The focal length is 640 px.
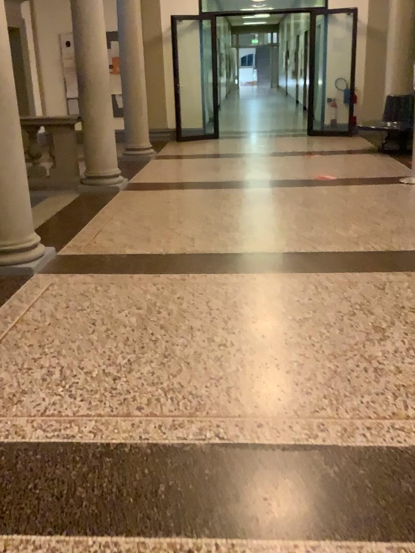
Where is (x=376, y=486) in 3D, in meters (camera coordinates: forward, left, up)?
(2.26, -0.60, -0.74)

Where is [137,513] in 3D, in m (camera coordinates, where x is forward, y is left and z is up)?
(2.14, 0.24, -0.79)

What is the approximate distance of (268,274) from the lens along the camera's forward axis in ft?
14.8

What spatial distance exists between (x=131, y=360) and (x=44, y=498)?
1.09 m

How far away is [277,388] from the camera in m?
2.96

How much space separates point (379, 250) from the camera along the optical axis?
485 centimetres

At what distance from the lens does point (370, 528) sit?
2062 mm

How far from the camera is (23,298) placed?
416 cm

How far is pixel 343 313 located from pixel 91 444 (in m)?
1.85

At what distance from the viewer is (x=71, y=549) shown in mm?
1989

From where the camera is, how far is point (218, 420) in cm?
269

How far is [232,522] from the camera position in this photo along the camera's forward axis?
2.09 metres

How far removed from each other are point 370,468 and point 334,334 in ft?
4.06

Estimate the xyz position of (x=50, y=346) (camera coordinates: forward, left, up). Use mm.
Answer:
(3448, 850, -377)

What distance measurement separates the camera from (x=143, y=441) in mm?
2569
